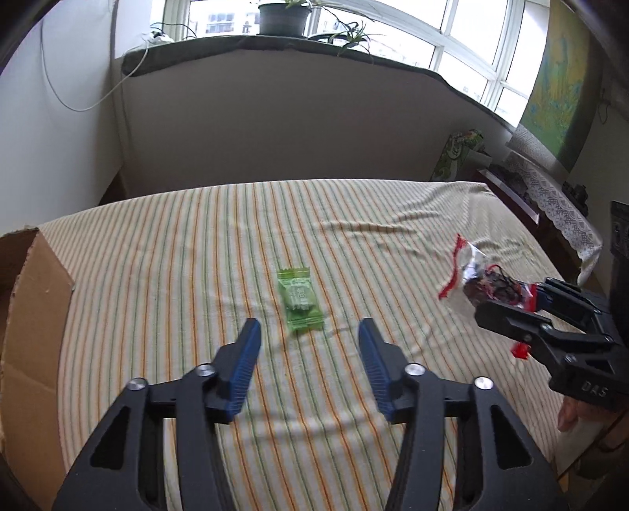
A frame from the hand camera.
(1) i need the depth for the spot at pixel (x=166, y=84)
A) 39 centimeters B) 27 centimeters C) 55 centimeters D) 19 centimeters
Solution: A
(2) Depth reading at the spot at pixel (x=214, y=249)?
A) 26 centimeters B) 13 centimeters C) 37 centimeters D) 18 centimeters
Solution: D
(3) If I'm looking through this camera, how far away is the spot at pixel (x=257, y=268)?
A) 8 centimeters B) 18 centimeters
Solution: B
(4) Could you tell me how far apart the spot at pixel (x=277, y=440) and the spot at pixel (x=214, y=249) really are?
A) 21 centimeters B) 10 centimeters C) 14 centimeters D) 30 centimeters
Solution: C
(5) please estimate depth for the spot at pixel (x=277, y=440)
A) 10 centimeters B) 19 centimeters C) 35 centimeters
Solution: A
